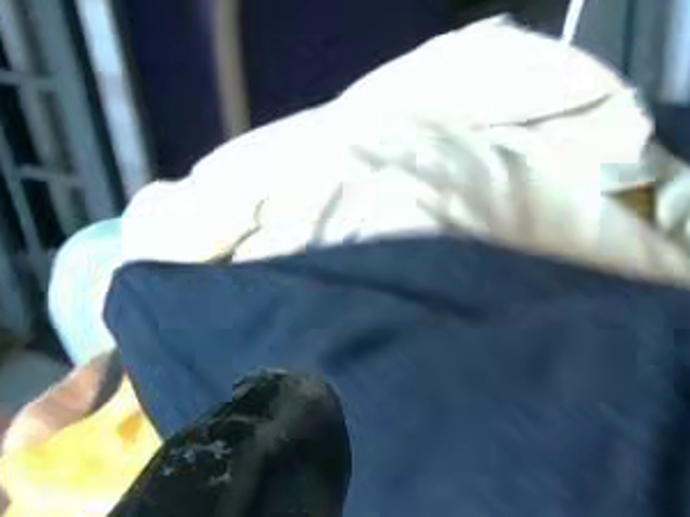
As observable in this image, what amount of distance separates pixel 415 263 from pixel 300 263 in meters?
0.033

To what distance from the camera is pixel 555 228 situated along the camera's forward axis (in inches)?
10.95

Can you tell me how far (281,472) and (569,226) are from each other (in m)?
0.212

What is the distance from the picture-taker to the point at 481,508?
18.4 cm

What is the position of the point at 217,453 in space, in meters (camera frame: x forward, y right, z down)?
(0.079, -0.010, 0.016)

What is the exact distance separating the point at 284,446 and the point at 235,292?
18.1 centimetres

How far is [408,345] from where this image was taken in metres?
0.215

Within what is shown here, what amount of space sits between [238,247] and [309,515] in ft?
0.724

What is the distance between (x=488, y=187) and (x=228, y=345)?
9.3cm

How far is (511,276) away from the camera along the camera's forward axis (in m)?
0.254

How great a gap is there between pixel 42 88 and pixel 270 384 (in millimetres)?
1202

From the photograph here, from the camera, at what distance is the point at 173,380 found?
26.9cm

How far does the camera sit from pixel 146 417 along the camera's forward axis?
0.298m

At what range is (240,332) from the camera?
256 millimetres

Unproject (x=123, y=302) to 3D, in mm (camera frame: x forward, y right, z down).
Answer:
(293, -65, 14)

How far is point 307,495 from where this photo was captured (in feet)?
0.290

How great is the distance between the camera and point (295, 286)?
0.254 meters

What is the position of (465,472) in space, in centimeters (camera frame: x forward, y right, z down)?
(18.9, 2.5, 4.4)
